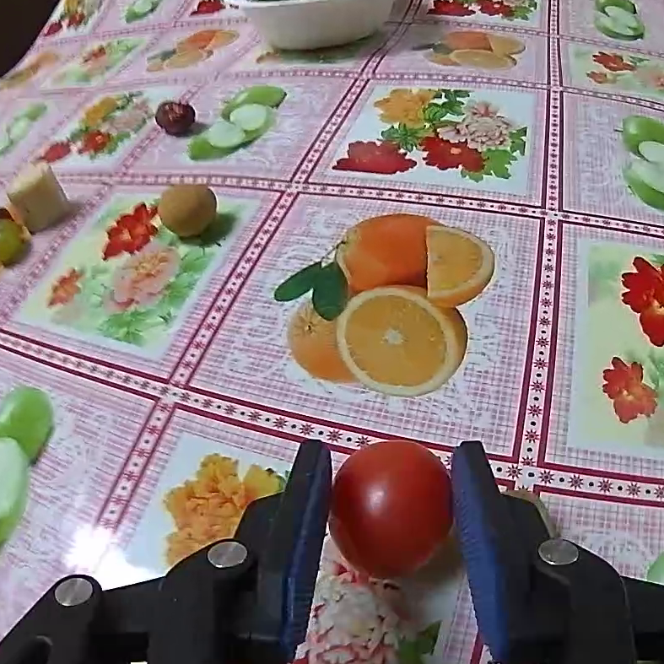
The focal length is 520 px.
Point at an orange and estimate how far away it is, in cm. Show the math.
Location: (399, 344)
Edge pixels: (337, 340), (466, 340)
Size in the image = 466 − 337 = 129 px
Real size ≈ 4.6 cm
Distance from the camera = focal length × real size / size in the image = 520 × 4.6 / 129 = 18.5 cm
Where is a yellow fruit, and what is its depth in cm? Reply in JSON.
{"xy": [310, 337], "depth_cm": 18.8}
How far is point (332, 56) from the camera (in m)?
0.345
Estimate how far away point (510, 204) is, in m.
0.227
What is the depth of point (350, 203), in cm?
23.6
